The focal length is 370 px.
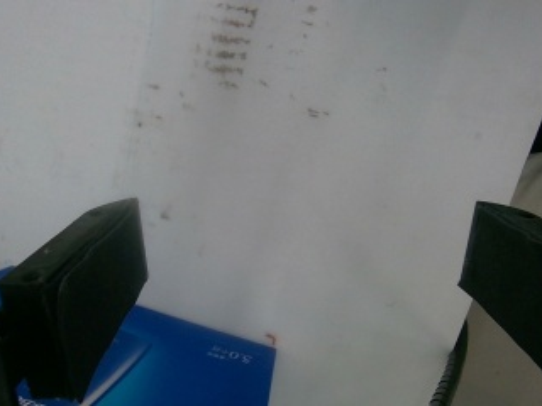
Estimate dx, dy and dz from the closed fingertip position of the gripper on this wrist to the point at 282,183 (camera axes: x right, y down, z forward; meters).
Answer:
(0.000, -0.023, 0.178)

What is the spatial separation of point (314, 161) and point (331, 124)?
0.102 feet

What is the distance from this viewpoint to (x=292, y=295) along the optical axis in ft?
0.999

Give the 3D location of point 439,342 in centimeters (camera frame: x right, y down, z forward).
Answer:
(13.8, 11.5, 30.1)

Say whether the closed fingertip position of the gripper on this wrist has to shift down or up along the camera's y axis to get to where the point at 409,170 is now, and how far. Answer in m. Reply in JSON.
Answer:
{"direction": "up", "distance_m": 0.033}

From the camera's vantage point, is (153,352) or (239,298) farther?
(239,298)

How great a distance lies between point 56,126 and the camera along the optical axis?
299 millimetres

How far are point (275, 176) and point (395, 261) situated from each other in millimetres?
117

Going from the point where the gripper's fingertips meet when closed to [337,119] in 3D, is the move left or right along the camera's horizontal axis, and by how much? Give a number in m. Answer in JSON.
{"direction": "right", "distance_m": 0.042}

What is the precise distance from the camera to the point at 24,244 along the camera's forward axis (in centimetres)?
31.7

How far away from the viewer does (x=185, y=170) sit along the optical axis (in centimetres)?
29.6

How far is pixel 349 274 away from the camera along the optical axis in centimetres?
29.8

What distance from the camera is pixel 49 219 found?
1.022ft

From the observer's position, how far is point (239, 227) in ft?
0.982

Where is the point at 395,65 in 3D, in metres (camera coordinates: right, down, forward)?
(0.092, -0.102, 0.272)

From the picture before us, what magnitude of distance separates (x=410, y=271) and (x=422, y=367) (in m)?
0.085

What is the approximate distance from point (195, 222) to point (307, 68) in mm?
149

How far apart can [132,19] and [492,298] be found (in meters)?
0.300

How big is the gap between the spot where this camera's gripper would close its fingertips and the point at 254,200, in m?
0.183

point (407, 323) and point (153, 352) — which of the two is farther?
point (407, 323)

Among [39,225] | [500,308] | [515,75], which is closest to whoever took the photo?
[500,308]

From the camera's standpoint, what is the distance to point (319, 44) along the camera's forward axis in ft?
0.898

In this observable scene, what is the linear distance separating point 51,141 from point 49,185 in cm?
3.7

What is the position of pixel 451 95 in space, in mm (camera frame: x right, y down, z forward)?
(133, -80, 272)

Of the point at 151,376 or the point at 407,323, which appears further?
the point at 407,323

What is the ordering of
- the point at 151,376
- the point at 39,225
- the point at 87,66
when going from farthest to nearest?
1. the point at 39,225
2. the point at 87,66
3. the point at 151,376

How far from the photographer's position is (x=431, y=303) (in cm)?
29.7
